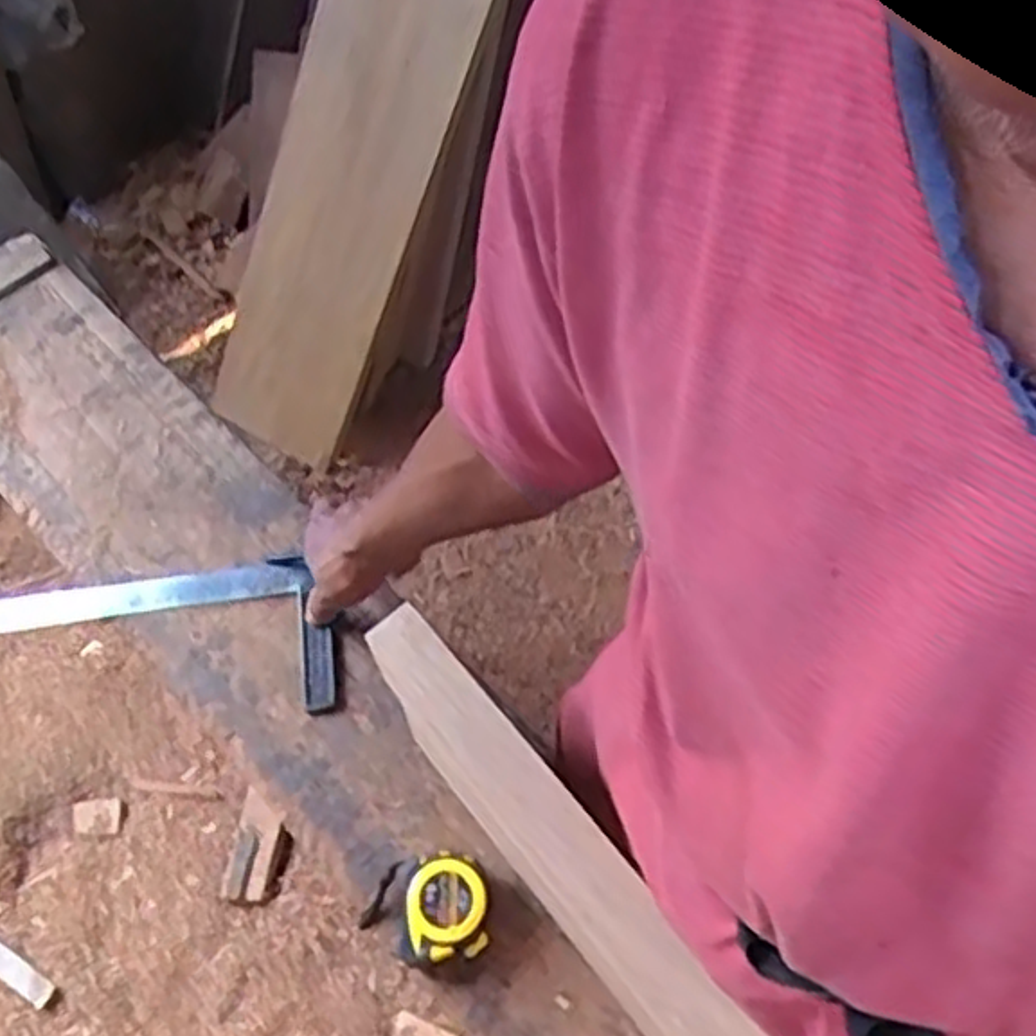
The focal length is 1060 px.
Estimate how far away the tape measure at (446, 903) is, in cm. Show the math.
Edge pixels: (441, 852), (441, 966)
Actual span ≈ 7.9 cm
Span in the image = 966 - 852 = 114 px
Depth = focal length * actual span / span in the image = 1060 * 7.9 / 114 = 73.5 cm
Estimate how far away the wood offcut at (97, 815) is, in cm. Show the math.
Edge pixels: (71, 818), (122, 818)
Actual span ≈ 5.0 cm
Span in the image = 122 - 71 = 51 px
Depth = focal length * actual span / span in the image = 1060 * 5.0 / 51 = 103.9 cm
